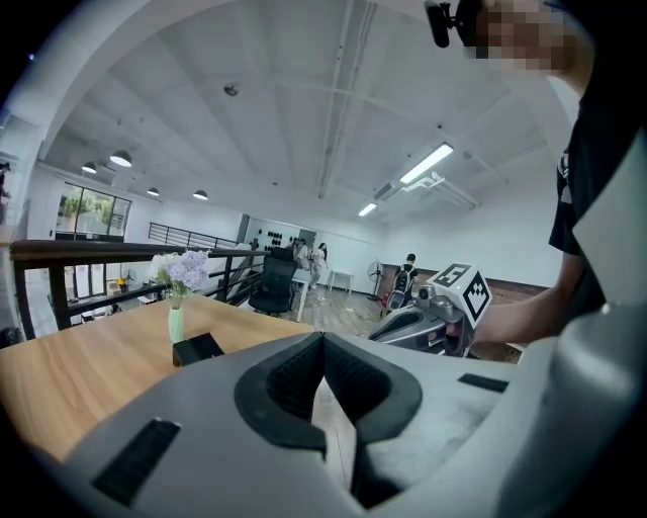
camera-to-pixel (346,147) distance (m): 2.70
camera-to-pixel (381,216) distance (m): 5.37
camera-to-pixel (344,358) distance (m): 0.08
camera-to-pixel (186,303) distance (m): 0.63
